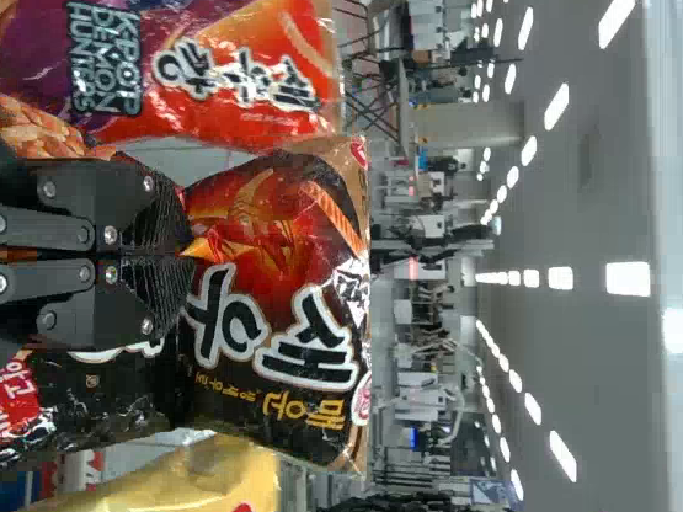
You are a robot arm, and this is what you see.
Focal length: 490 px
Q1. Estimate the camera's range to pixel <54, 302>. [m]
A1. I'd estimate 0.116 m.

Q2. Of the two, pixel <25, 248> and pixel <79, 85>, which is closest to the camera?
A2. Pixel <25, 248> is the nearer one.

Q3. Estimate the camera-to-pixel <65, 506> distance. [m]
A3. It's roughly 0.206 m from the lens.

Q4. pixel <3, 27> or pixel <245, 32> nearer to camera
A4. That's pixel <3, 27>.

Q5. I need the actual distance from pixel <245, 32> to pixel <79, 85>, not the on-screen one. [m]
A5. Roughly 0.091 m.

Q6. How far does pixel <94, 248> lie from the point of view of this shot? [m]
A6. Somewhere near 0.128 m.

